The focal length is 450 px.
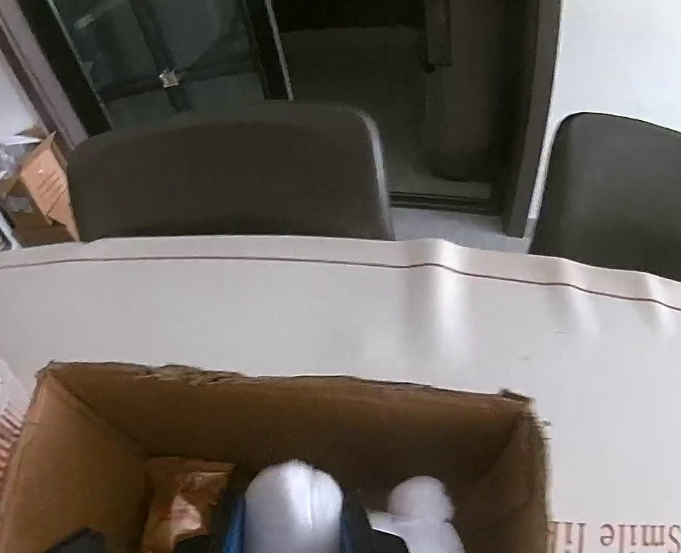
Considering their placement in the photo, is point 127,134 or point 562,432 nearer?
point 562,432

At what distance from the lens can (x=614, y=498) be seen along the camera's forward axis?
0.257m

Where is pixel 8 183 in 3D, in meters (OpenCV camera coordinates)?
(-1.100, -0.393, 1.227)

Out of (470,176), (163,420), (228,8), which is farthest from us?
(470,176)

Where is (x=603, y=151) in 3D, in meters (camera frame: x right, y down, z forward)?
(0.266, -0.142, 0.394)

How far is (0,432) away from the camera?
263 millimetres

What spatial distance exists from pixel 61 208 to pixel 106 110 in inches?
15.73

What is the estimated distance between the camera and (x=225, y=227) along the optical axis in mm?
469

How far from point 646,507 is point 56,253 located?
67.7 cm

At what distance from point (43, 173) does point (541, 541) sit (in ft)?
5.622

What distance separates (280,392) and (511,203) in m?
1.364

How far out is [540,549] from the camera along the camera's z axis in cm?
12.6

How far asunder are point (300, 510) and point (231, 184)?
1.280ft

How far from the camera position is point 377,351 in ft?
1.174

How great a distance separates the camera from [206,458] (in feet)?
0.877

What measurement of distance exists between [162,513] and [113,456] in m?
0.048

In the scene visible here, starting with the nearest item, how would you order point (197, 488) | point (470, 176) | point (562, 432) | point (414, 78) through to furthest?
point (197, 488)
point (562, 432)
point (470, 176)
point (414, 78)

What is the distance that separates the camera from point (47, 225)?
4.621ft

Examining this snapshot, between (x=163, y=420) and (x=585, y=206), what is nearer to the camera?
(x=163, y=420)

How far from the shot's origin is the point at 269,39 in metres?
1.164

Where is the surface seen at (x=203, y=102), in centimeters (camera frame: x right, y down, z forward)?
(-41.8, -58.3, 135.0)

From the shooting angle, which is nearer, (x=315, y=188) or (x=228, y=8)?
(x=315, y=188)

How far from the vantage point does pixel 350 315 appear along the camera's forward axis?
0.383 meters
